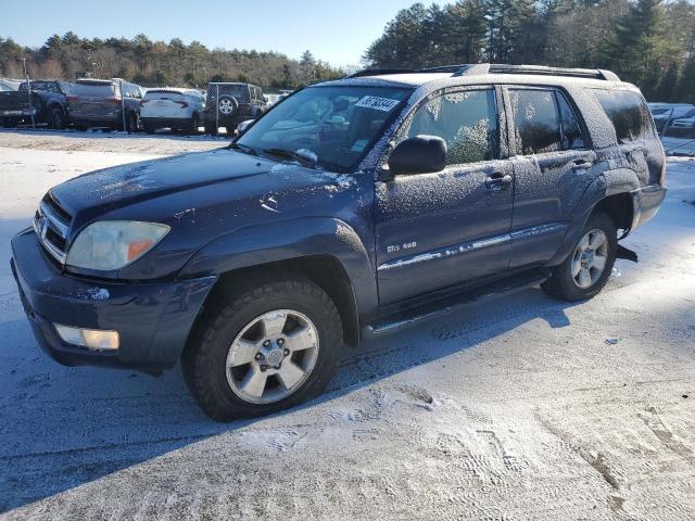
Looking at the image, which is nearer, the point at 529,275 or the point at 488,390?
the point at 488,390

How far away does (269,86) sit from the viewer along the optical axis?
45562mm

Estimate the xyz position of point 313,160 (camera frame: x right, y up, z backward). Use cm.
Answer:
(-20, 59, -314)

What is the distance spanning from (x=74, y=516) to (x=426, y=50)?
55.5 m

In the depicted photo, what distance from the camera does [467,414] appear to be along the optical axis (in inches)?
114

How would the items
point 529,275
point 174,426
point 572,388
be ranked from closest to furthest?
1. point 174,426
2. point 572,388
3. point 529,275

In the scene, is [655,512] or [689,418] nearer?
[655,512]

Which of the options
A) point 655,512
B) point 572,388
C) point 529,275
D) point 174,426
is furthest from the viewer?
point 529,275

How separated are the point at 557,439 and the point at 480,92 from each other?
2.18m

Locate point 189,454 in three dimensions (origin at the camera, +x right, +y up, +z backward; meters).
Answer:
(-0.75, -0.92, -2.51)

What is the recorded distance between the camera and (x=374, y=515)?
2189 mm

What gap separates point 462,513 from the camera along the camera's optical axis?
2209 mm

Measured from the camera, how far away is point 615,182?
422 centimetres

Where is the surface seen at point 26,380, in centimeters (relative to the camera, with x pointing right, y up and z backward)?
(-181, -68, -301)

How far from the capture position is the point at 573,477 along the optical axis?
8.00 feet

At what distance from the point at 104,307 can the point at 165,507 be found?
0.87 metres

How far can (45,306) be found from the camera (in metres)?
2.38

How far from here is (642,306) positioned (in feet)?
14.6

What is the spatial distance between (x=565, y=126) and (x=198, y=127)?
52.1ft

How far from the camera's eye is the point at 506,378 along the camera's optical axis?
3281mm

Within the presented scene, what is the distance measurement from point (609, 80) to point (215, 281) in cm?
394

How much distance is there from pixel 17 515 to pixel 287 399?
1259mm

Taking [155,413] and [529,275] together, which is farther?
[529,275]
